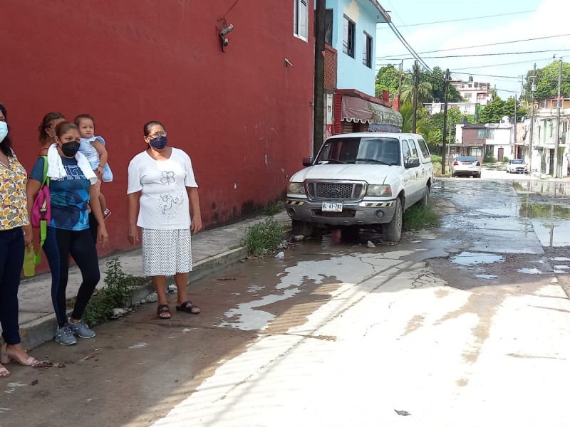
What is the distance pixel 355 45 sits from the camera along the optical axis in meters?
22.8

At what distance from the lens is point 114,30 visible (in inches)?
308

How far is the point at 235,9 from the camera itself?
11289 millimetres

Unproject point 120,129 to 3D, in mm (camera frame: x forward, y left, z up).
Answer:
(7996, 2270, 1152)

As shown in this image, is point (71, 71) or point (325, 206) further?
point (325, 206)

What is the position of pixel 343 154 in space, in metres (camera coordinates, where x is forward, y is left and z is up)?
(10.81, -1.09, 1.11)

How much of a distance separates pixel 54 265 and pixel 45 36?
3.29 m

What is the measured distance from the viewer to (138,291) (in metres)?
6.24

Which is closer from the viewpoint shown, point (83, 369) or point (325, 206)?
point (83, 369)

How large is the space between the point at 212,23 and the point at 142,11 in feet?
7.33

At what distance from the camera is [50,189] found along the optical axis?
4578 mm

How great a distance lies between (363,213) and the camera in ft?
30.8

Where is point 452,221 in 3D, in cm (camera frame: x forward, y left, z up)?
(1301, -374, -18)

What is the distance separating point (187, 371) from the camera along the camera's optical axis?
4320 mm

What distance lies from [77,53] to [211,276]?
3.27 metres

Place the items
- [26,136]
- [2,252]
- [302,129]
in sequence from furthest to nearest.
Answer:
[302,129] → [26,136] → [2,252]

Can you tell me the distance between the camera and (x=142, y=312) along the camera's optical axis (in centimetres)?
596

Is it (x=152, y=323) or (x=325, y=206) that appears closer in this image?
(x=152, y=323)

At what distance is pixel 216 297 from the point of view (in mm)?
6547

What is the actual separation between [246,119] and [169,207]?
7014 mm

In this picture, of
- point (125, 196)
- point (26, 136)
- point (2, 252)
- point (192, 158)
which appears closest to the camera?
point (2, 252)

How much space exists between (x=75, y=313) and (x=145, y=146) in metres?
3.97

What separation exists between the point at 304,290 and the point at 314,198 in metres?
3.13
